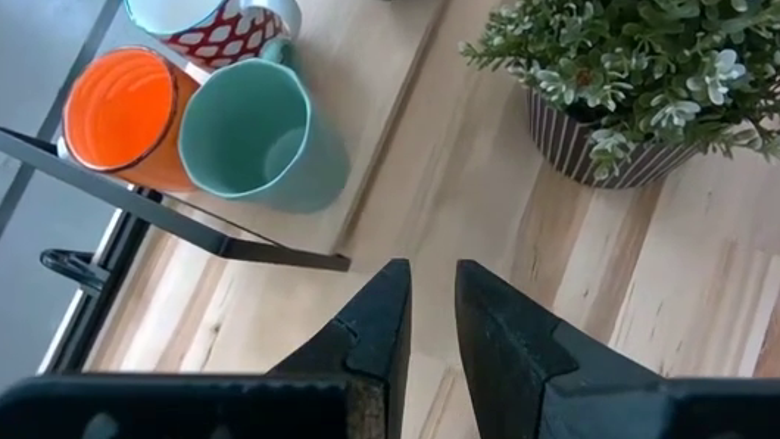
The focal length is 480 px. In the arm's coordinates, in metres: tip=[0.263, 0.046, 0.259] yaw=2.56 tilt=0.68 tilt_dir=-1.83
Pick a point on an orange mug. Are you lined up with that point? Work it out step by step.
Orange mug: pixel (131, 92)
Where the gripper would land if it went straight down: (499, 321)
Error right in the picture ≈ -0.228 m
Error up in the picture ≈ 0.148 m
Picture right, in the arm's axes = (cos(yaw), sin(yaw)) = (cos(2.56), sin(2.56)) = (-0.836, 0.549)
Picture up, in the arm's axes = (-sin(yaw), cos(yaw)) = (-0.549, -0.836)
Move = error right * picture right + error up * picture up = -0.228 * (-0.836, 0.549) + 0.148 * (-0.549, -0.836) = (0.109, -0.249) m
New position = tip + move = (0.263, 0.046) + (0.109, -0.249) = (0.372, -0.203) m
Distance to move = sqrt(0.109^2 + (-0.249)^2) = 0.272 m
Lined up (within 0.02 m)? 0.272 >= 0.02, so no
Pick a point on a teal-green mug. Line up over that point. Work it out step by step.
Teal-green mug: pixel (262, 150)
Where the gripper would land if it went straight down: (499, 321)
Error right in the picture ≈ -0.166 m
Error up in the picture ≈ 0.125 m
Picture right, in the arm's axes = (cos(yaw), sin(yaw)) = (cos(2.56), sin(2.56)) = (-0.836, 0.549)
Picture up, in the arm's axes = (-sin(yaw), cos(yaw)) = (-0.549, -0.836)
Move = error right * picture right + error up * picture up = -0.166 * (-0.836, 0.549) + 0.125 * (-0.549, -0.836) = (0.070, -0.196) m
New position = tip + move = (0.263, 0.046) + (0.070, -0.196) = (0.333, -0.150) m
Distance to move = sqrt(0.070^2 + (-0.196)^2) = 0.208 m
Lined up before moving (within 0.02 m)? 0.208 >= 0.02, so no
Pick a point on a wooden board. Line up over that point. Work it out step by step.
Wooden board: pixel (364, 34)
Where the gripper would land if it went straight down: (499, 321)
Error right in the picture ≈ -0.092 m
Error up in the picture ≈ 0.229 m
Picture right, in the arm's axes = (cos(yaw), sin(yaw)) = (cos(2.56), sin(2.56)) = (-0.836, 0.549)
Picture up, in the arm's axes = (-sin(yaw), cos(yaw)) = (-0.549, -0.836)
Move = error right * picture right + error up * picture up = -0.092 * (-0.836, 0.549) + 0.229 * (-0.549, -0.836) = (-0.049, -0.242) m
New position = tip + move = (0.263, 0.046) + (-0.049, -0.242) = (0.214, -0.196) m
Distance to move = sqrt((-0.049)^2 + (-0.242)^2) = 0.247 m
Lined up before moving (within 0.02 m)? 0.247 >= 0.02, so no
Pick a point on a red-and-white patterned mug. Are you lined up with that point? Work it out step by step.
Red-and-white patterned mug: pixel (196, 0)
Where the gripper would land if it went straight down: (499, 321)
Error right in the picture ≈ -0.169 m
Error up in the picture ≈ 0.195 m
Picture right, in the arm's axes = (cos(yaw), sin(yaw)) = (cos(2.56), sin(2.56)) = (-0.836, 0.549)
Picture up, in the arm's axes = (-sin(yaw), cos(yaw)) = (-0.549, -0.836)
Move = error right * picture right + error up * picture up = -0.169 * (-0.836, 0.549) + 0.195 * (-0.549, -0.836) = (0.034, -0.256) m
New position = tip + move = (0.263, 0.046) + (0.034, -0.256) = (0.297, -0.210) m
Distance to move = sqrt(0.034^2 + (-0.256)^2) = 0.258 m
Lined up (within 0.02 m)? 0.258 >= 0.02, so no
